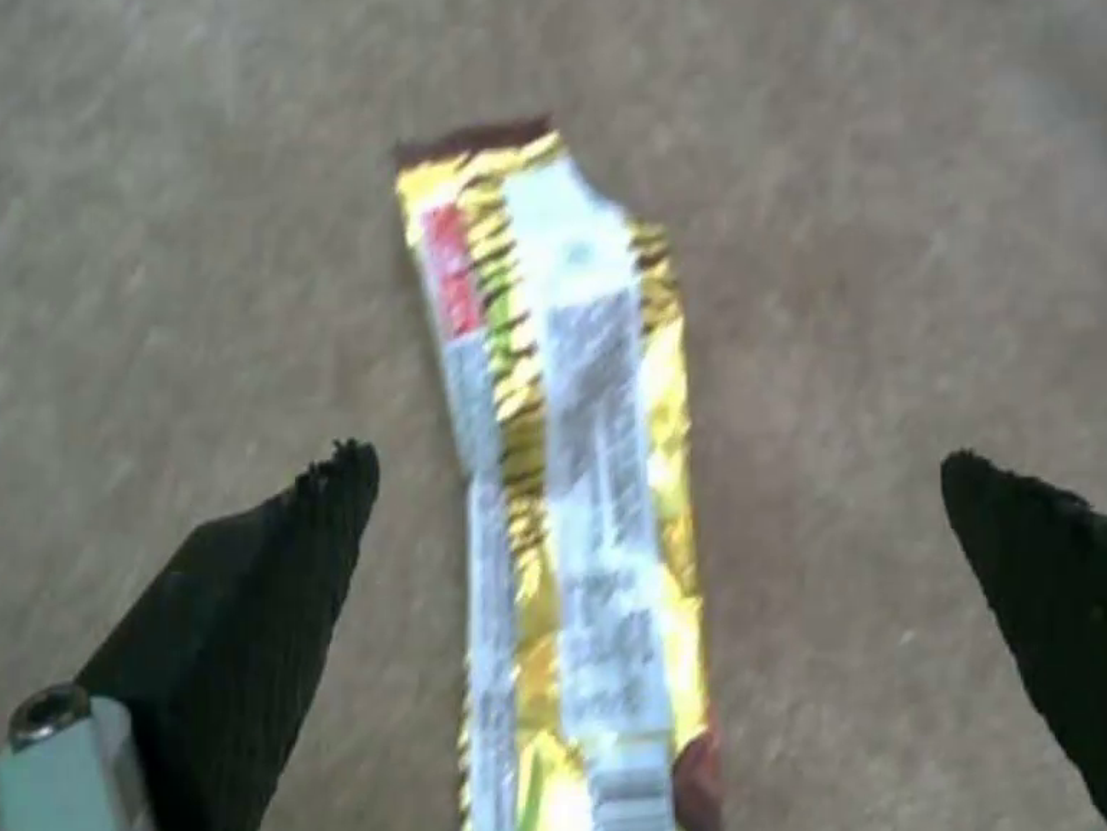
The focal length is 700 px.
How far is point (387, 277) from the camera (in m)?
0.23
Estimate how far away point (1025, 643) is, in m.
0.10
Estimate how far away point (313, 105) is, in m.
0.24
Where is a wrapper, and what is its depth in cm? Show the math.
Pixel: (575, 447)
Opposite edges: (469, 538), (691, 518)
Span in the image = √((691 − 469)² + (538 − 518)²) = 223 px
Real span ≈ 6.9 cm
Depth = focal length × real span ÷ span in the image = 700 × 6.9 ÷ 223 = 21.7 cm
